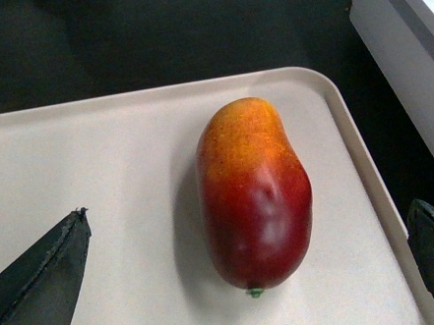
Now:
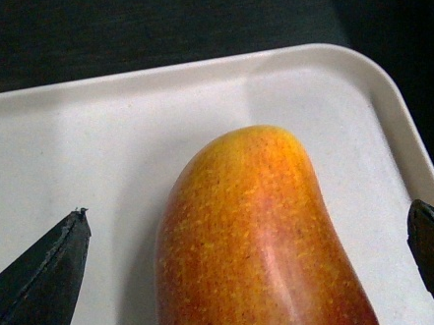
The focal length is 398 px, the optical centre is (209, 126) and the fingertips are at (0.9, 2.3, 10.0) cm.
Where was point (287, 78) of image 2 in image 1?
[274, 87]
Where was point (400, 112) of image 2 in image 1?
[342, 107]
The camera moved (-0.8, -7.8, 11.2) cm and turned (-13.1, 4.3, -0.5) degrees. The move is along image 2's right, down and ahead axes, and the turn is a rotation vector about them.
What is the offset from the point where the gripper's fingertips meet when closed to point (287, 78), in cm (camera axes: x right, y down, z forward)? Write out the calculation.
Match in image 1: (274, 87)
Lens distortion: small
Without the rotation = (274, 87) rotated by (13.1, -4.3, 0.5) degrees = (247, -7)
Disparity in y = -7 - 78 = -85 px
Pixels from centre = -7 - 126 = -133 px
Depth = (focal length × move down - pixels from centre × move ahead) / disparity = (398 × (-7.8) - (-133) × 11.2) / (-85) = (-3104.4 - (-1489.6)) / (-85) = -1614.8 / (-85) = 19.0 cm
Right of the camera = (x - centre x) × depth / focal length = (287 - 209) × 19.0 / 398 = 3.7 cm
Down from the camera = (y - centre y) × depth / focal length = (78 - 126) × 19.0 / 398 = -2.3 cm
Offset = (right, down, depth) - fingertips = (3.7, -2.3, 19.0) - (0.9, 2.3, 10.0) = (2.8, -4.6, 9.0) cm
Would closing now pinch that exact spot? no
